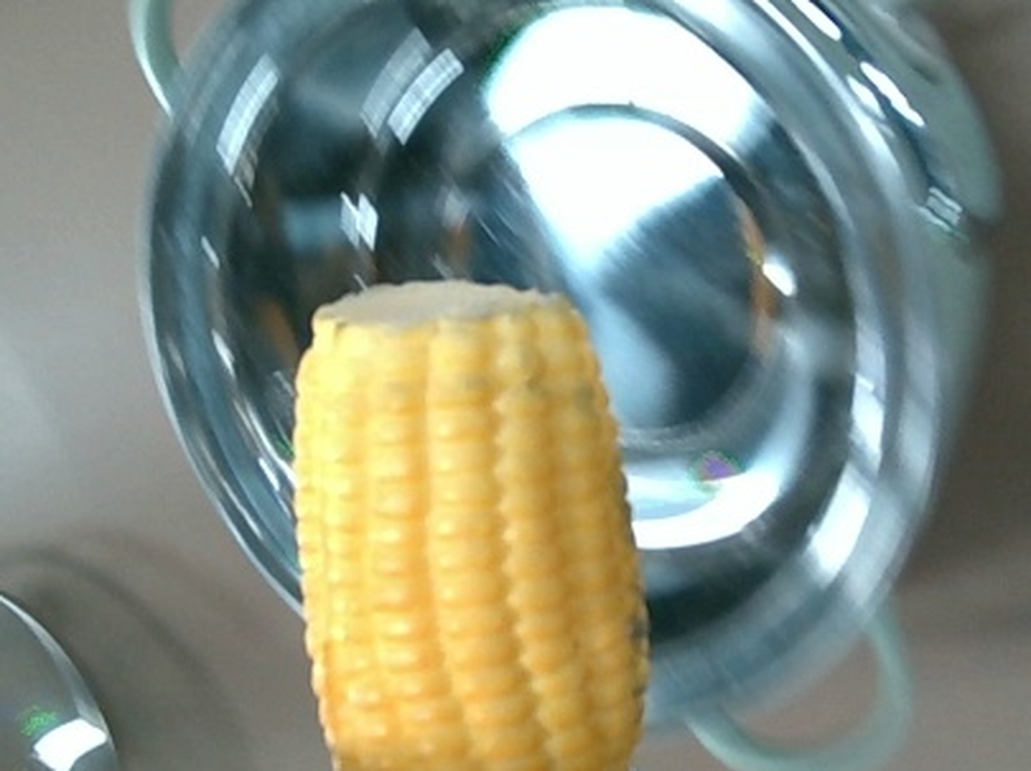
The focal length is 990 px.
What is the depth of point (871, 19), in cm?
22.9
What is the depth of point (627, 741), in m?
0.13
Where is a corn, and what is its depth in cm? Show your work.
Location: (464, 517)
Opposite edges: (313, 668), (645, 636)
Size in the image = √((645 − 313)² + (668 − 636)²) = 334 px
Actual size ≈ 4.4 cm
Distance from the camera = focal length × actual size / size in the image = 990 × 4.4 / 334 = 13.0 cm
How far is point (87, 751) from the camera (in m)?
0.59
